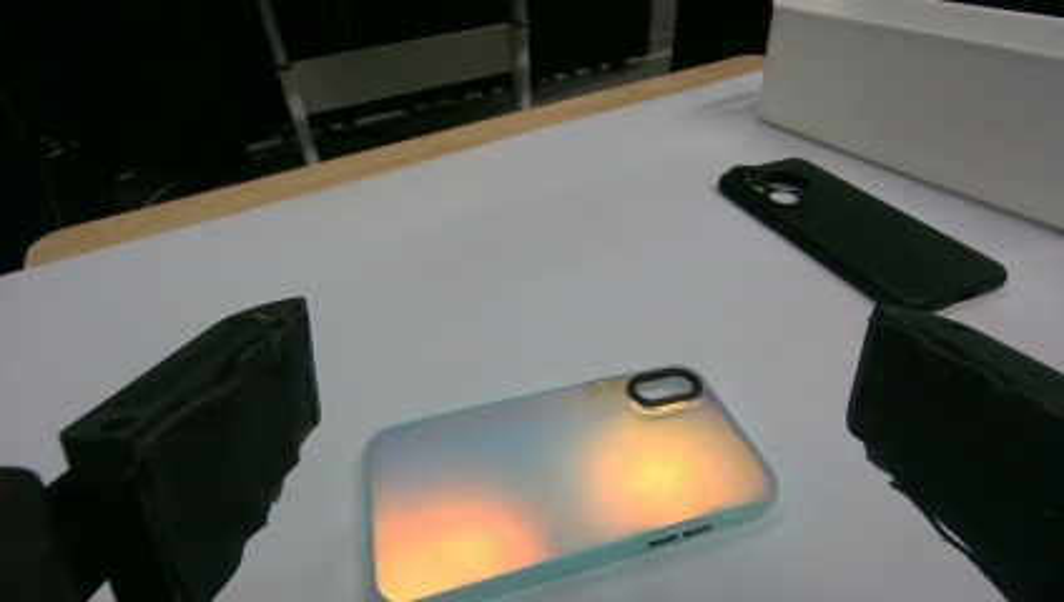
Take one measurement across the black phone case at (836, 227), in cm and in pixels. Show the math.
True size ≈ 16.1 cm
Edges: (728, 170), (968, 298)
Size in the image = √((968 − 728)² + (298 − 170)²) = 272 px
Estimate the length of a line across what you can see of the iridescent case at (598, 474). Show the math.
True size ≈ 15.0 cm
Edges: (370, 527), (746, 441)
Size in the image = √((746 − 370)² + (527 − 441)²) = 386 px
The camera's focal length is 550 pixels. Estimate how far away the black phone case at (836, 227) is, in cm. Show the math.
Depth = focal length × true size ÷ size in the image = 550 × 16.1 ÷ 272 = 32.6 cm
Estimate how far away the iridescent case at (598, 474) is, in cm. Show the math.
Depth = focal length × true size ÷ size in the image = 550 × 15.0 ÷ 386 = 21.4 cm
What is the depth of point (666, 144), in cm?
45.3
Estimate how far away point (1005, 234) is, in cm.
33.4
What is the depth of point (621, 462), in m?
0.215
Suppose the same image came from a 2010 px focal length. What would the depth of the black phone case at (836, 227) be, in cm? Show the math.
Depth = focal length × true size ÷ size in the image = 2010 × 16.1 ÷ 272 = 119.0 cm
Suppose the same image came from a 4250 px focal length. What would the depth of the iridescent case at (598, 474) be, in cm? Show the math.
Depth = focal length × true size ÷ size in the image = 4250 × 15.0 ÷ 386 = 165.2 cm
